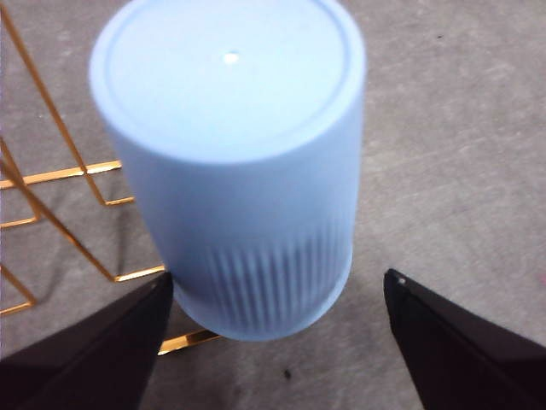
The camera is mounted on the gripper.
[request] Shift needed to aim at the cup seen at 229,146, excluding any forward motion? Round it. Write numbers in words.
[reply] left by one centimetre; up by six centimetres
